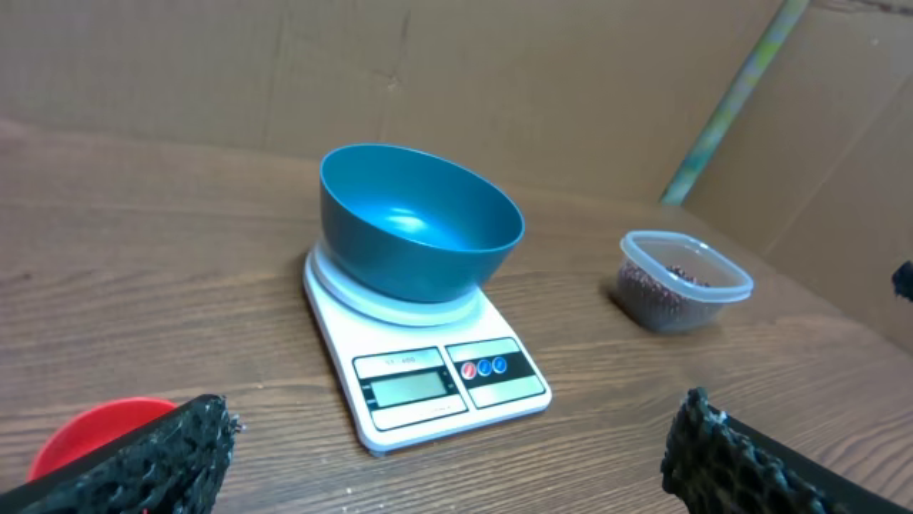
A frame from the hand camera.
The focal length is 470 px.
Tell me whether the scale @ (435, 366) needs to go down or up in the image to reach the round blue bowl @ (422, 223).
Options: up | down
up
In the image, is the round blue bowl @ (422, 223) up or down from the display @ (414, 387)?
Options: down | up
up
To end up at the display @ (414, 387), does the round blue bowl @ (422, 223) have to move farther from the camera or closer to it?
Options: farther | closer
closer
Is the round blue bowl @ (422, 223) narrower than 0.09 metres or not?
Options: No | Yes
No
